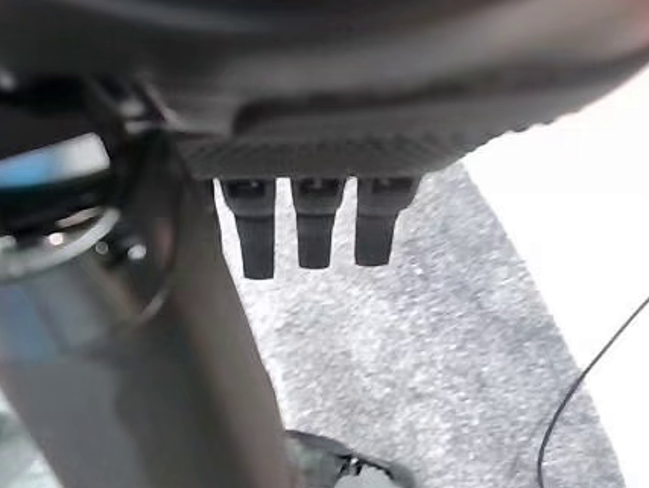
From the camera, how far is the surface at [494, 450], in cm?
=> around 54 cm
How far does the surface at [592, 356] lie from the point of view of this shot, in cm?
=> around 58 cm
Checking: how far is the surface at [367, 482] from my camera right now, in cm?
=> around 32 cm
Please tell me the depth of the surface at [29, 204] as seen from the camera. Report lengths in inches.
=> around 2 in
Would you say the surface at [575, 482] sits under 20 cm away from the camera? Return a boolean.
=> false
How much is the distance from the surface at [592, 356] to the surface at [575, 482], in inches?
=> around 6 in
